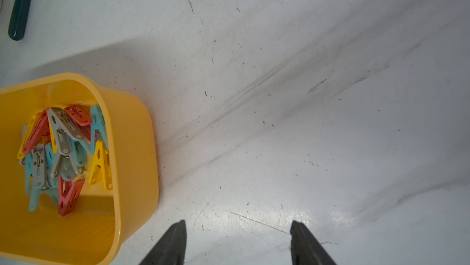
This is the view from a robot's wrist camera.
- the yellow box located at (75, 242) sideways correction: left by 7.1 inches
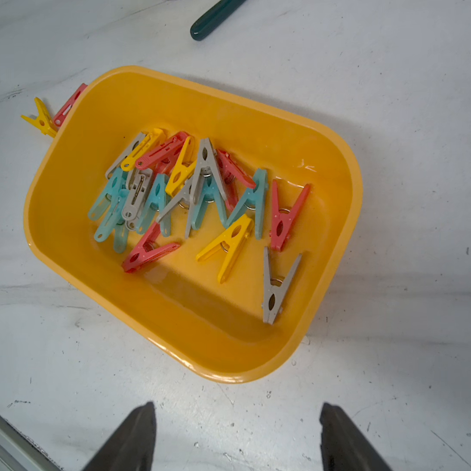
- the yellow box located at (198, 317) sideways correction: left by 1.5 inches
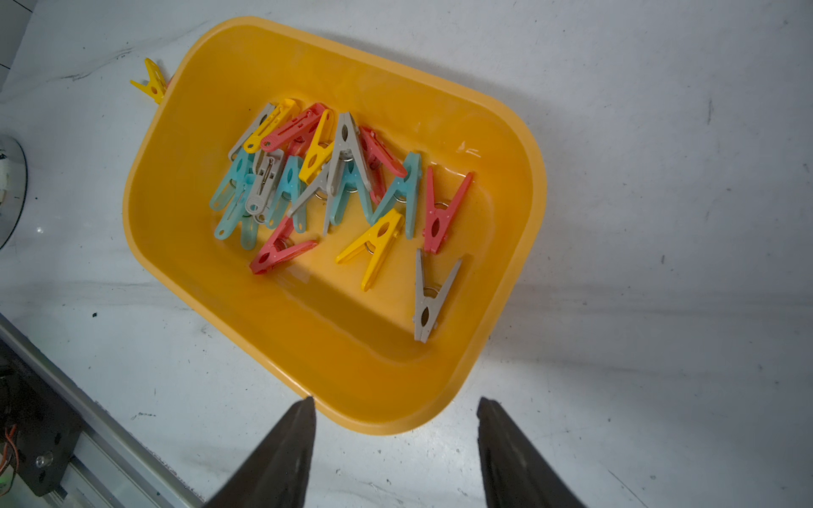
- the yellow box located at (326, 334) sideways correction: left by 2.1 inches
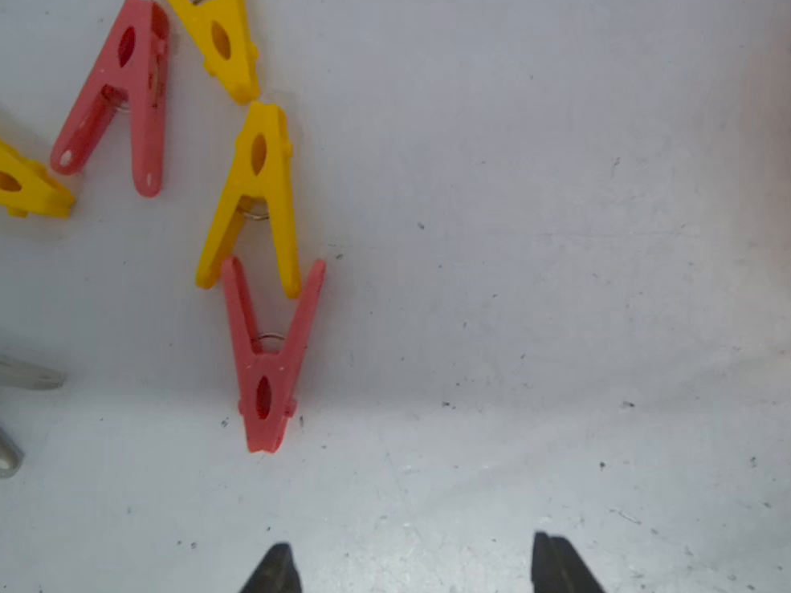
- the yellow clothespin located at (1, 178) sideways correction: left by 4.7 inches
